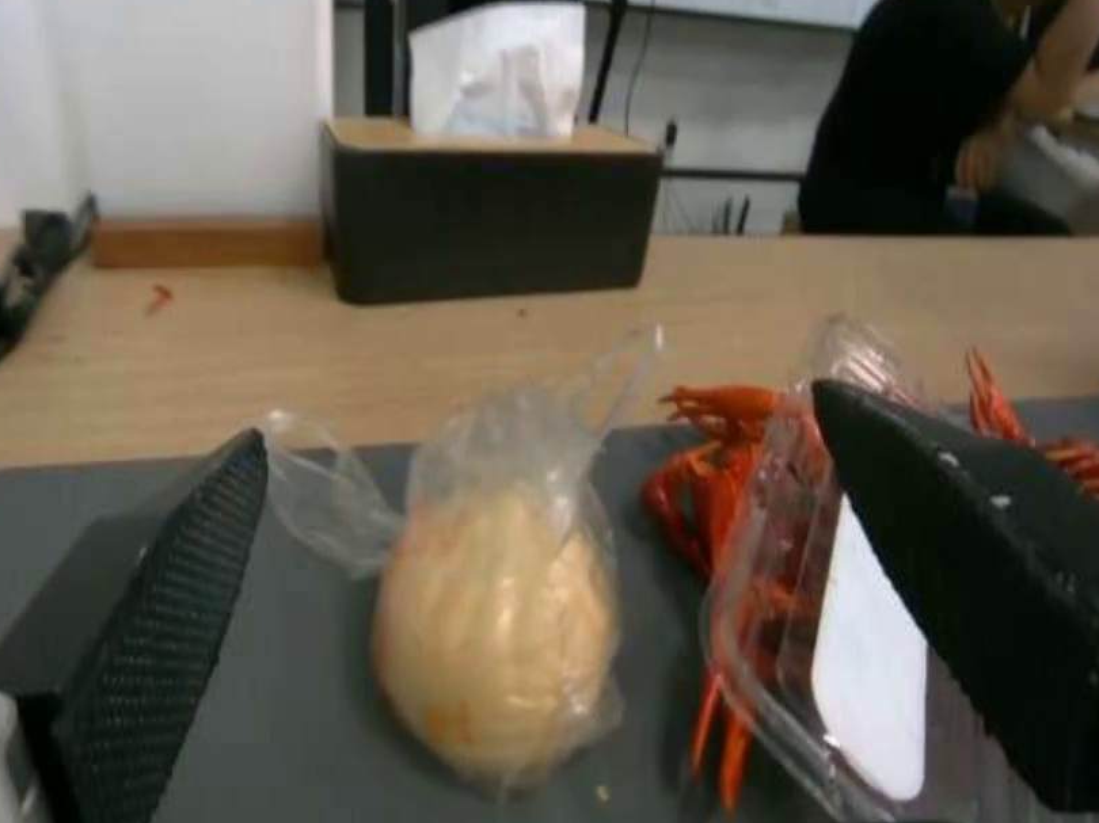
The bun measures 0.07 m across.
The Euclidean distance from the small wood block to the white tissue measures 0.22 m.
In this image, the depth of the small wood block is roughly 0.46 m.
